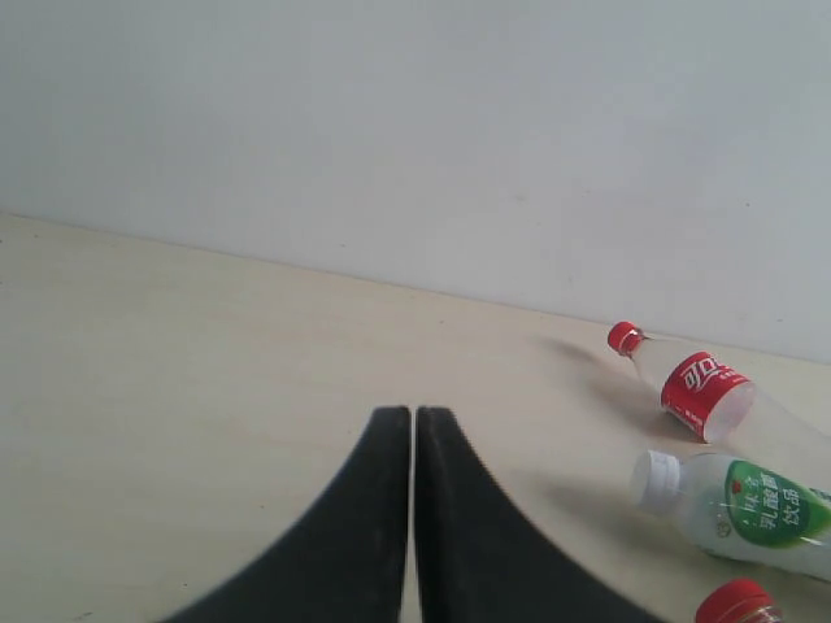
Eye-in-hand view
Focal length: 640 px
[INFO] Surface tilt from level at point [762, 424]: 1°
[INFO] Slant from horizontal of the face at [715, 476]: 33°
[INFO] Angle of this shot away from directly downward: 64°
